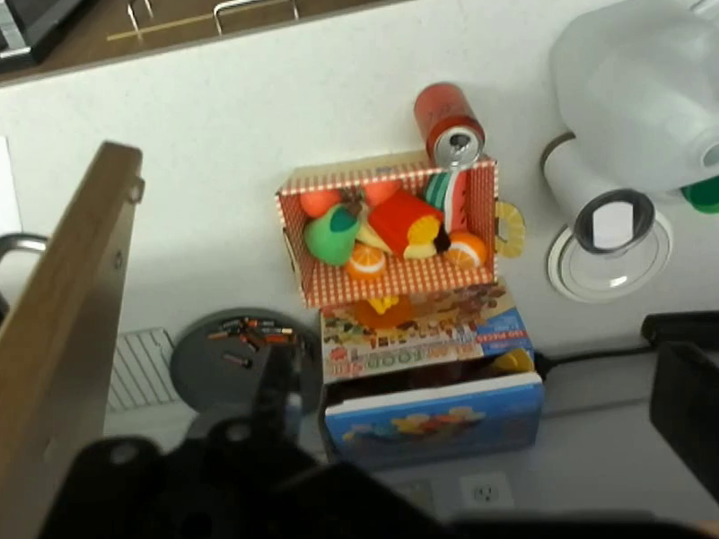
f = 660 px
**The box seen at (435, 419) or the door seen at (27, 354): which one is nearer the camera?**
door

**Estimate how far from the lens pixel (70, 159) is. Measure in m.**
0.867

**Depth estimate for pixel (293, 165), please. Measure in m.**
0.889

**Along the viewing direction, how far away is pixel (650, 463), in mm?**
990

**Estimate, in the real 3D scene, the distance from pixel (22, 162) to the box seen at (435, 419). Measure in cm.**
64.8

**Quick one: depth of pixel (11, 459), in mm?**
165

